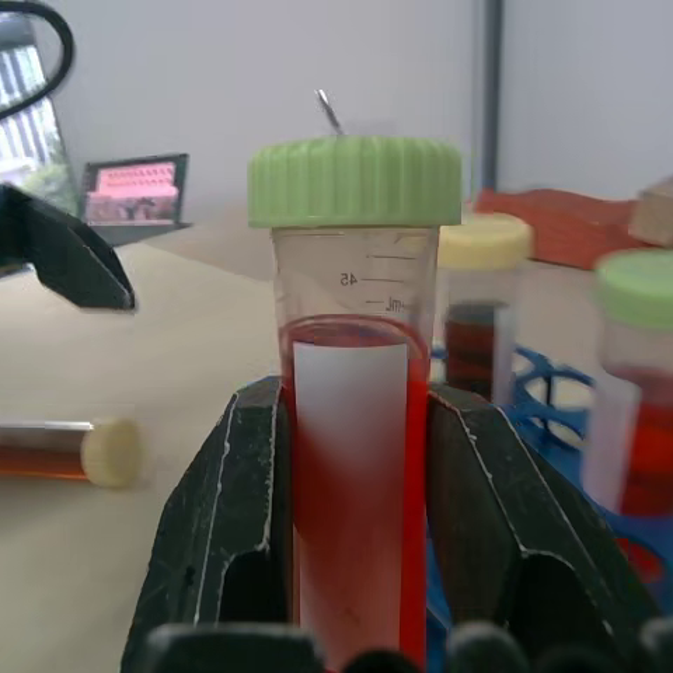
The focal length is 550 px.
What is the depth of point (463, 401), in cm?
8.8
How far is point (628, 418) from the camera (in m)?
0.159
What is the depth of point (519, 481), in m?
0.066
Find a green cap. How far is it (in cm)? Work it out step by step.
Location: (337, 181)
Edges: (248, 182), (460, 180)
Size in the image = √((460 - 248)² + (182 - 180)²) = 212 px
Actual size ≈ 3.0 cm
Distance from the camera = focal length × actual size / size in the image = 550 × 3.0 / 212 = 7.8 cm
